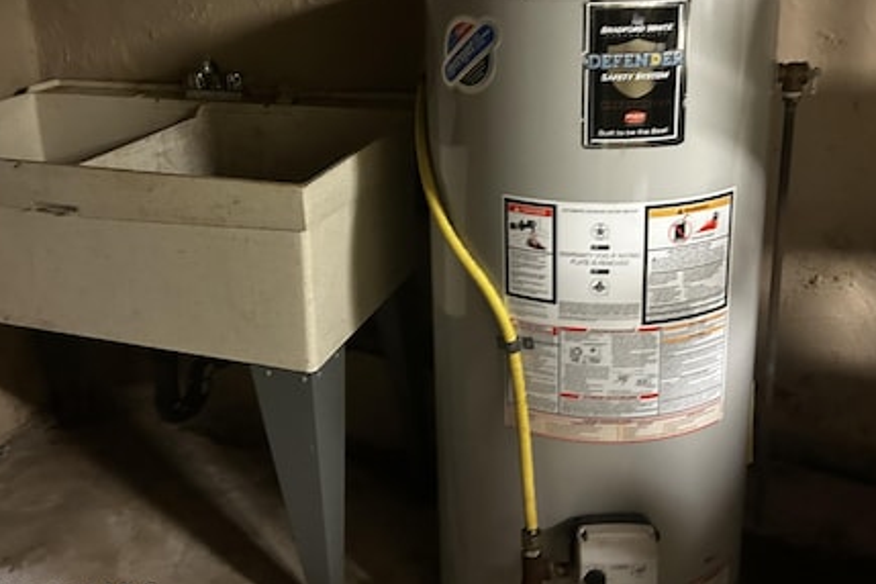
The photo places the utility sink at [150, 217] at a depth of 5.9 ft.
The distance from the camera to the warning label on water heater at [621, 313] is 5.3 ft.
